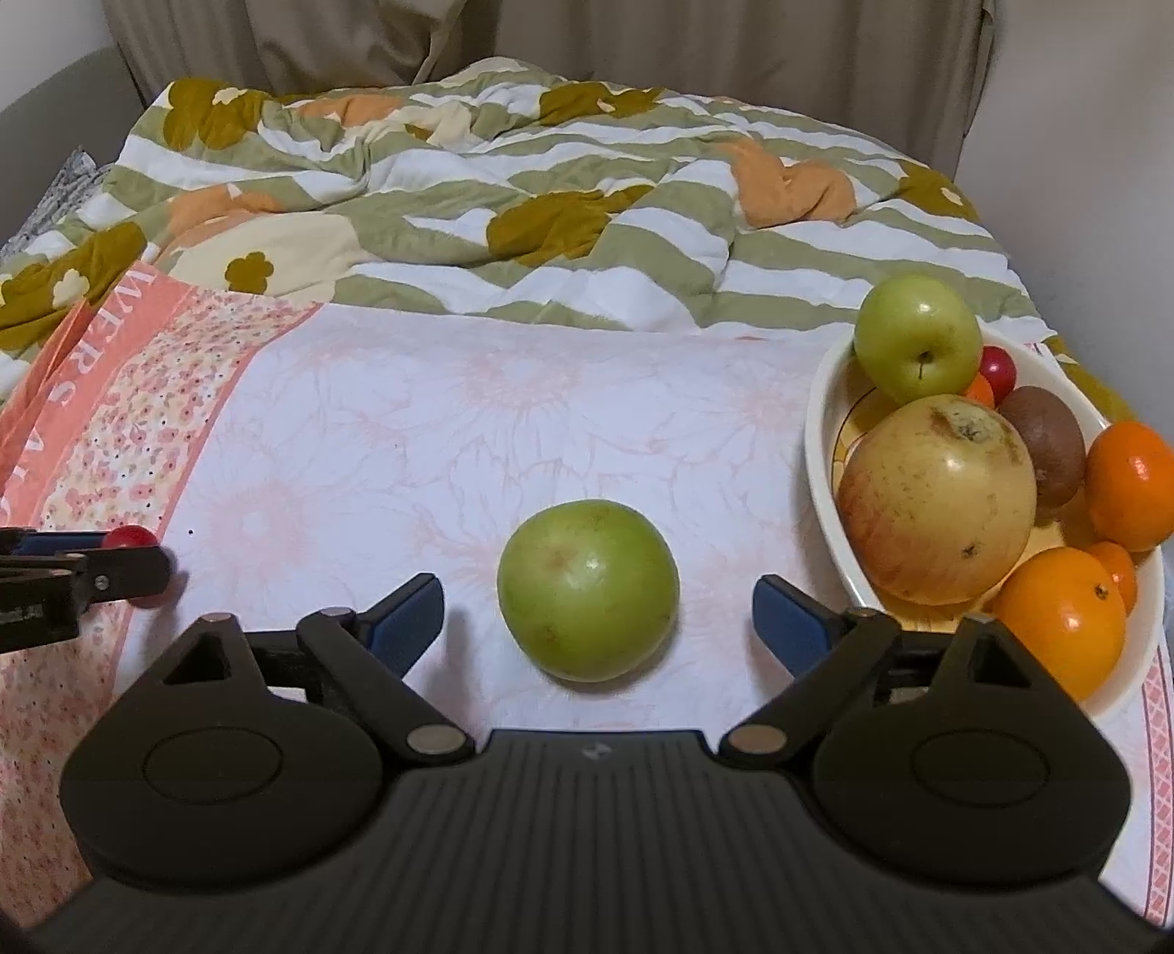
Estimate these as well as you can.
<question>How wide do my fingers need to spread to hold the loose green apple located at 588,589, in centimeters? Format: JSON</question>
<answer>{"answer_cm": 5.0}</answer>
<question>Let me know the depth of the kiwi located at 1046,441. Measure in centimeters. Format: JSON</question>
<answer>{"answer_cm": 17.0}</answer>
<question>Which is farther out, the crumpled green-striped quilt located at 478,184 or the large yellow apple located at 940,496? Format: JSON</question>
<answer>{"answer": "crumpled green-striped quilt"}</answer>
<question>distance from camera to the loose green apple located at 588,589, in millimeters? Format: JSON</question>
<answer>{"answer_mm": 136}</answer>
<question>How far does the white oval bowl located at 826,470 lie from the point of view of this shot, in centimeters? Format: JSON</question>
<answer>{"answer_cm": 16.9}</answer>
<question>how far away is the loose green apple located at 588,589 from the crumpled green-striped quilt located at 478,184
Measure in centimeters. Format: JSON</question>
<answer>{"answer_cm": 65.6}</answer>
